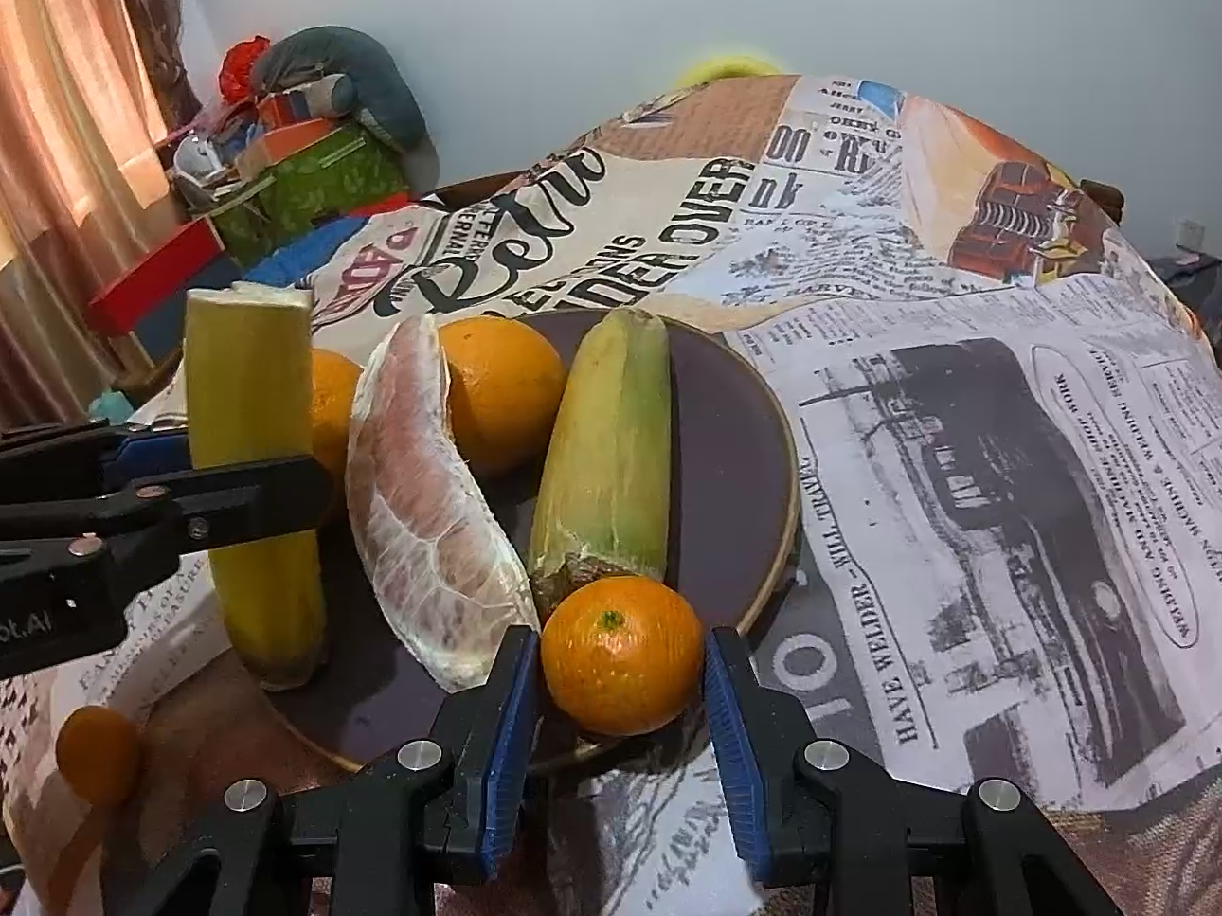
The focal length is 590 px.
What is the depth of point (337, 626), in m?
0.169
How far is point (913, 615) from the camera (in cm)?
13.6
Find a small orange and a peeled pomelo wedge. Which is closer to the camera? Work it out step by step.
Small orange: pixel (619, 647), depth ≈ 11.0 cm
Peeled pomelo wedge: pixel (451, 587), depth ≈ 13.7 cm
Comparison: 11.0 < 13.7
Closer: small orange
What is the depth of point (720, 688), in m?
0.099
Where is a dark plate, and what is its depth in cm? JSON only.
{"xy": [372, 698], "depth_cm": 14.8}
